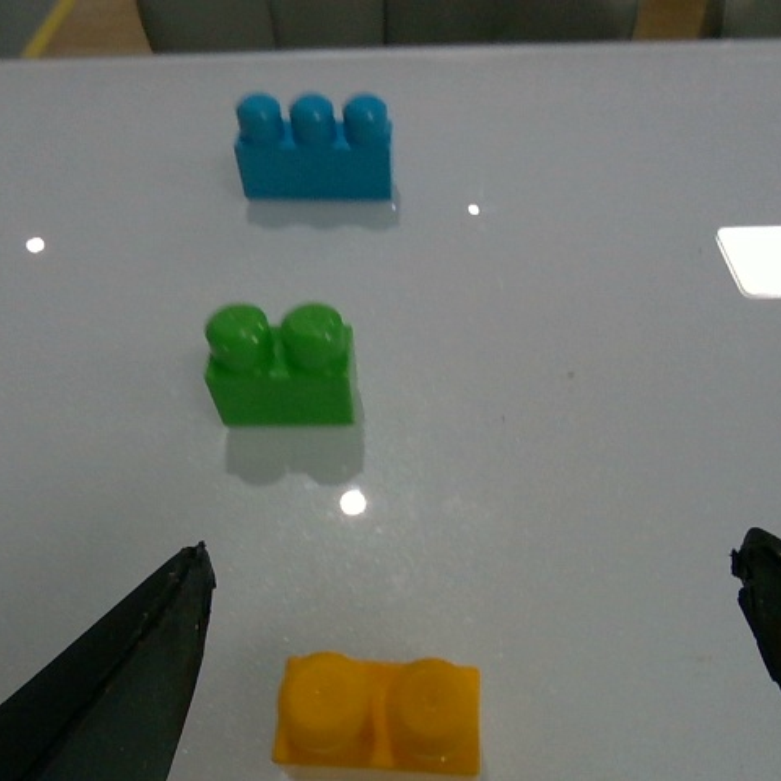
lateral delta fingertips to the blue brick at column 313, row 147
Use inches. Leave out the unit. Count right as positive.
-2.4
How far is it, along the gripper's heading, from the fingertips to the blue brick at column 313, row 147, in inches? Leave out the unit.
13.4
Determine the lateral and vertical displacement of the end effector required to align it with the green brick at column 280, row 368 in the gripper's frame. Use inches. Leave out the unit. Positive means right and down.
-2.4, 2.4
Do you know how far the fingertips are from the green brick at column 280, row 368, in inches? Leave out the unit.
7.7
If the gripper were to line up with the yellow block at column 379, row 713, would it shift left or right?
left
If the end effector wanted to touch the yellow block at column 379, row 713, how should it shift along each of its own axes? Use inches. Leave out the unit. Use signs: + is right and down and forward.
-0.6, 4.2, 1.6
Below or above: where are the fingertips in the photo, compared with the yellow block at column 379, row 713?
above
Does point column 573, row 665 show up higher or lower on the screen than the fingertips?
lower
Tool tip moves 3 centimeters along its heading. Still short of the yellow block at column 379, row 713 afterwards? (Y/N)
Y
